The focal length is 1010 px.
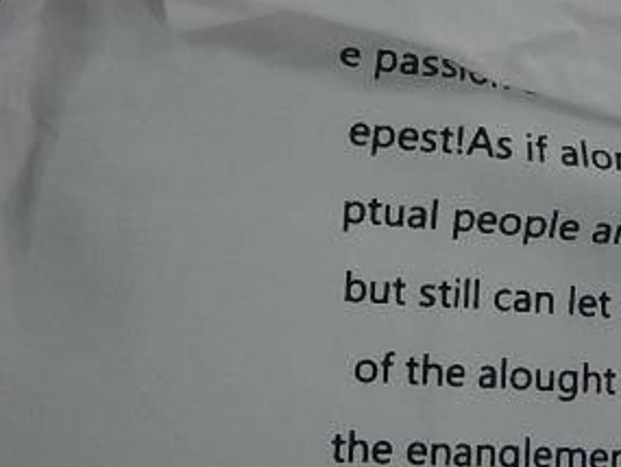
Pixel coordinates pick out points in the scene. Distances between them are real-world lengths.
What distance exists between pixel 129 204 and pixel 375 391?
84 mm

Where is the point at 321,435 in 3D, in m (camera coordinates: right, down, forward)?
(0.003, 0.054, 0.276)

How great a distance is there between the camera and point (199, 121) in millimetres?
275

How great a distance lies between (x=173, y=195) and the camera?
273 millimetres

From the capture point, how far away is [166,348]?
270 millimetres

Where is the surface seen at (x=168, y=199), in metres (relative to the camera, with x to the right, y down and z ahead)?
(-0.038, -0.009, 0.273)

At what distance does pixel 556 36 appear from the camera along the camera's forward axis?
0.964ft

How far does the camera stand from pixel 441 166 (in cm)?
28.6

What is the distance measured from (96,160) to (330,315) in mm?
75

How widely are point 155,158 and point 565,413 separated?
135mm

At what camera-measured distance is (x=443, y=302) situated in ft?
0.930

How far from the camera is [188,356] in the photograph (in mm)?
271

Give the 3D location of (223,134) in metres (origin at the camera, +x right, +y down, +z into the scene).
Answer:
(-0.024, -0.027, 0.276)

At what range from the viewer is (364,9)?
0.933 ft

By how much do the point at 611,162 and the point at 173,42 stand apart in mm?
131

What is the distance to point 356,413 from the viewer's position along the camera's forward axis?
27.8cm

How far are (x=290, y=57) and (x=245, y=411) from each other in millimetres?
97
